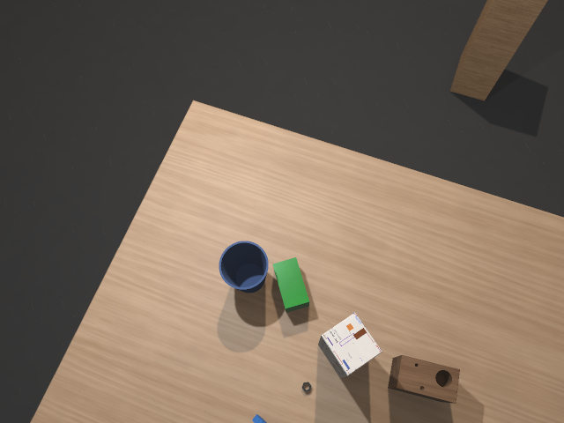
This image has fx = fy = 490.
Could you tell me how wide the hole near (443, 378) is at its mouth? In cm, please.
2 cm
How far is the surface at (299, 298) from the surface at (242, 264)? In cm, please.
11 cm
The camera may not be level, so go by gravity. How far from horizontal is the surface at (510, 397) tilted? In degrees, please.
0 degrees
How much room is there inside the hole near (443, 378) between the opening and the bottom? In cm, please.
4 cm
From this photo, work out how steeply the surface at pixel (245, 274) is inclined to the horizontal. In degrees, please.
0 degrees
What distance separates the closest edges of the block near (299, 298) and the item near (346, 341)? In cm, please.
6 cm
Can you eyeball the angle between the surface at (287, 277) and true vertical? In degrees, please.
90 degrees
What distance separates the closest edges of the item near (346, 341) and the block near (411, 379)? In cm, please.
4 cm
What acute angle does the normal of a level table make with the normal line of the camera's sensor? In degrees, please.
20 degrees
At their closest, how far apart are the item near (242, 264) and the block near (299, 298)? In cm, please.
1 cm
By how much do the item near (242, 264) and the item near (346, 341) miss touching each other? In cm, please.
11 cm
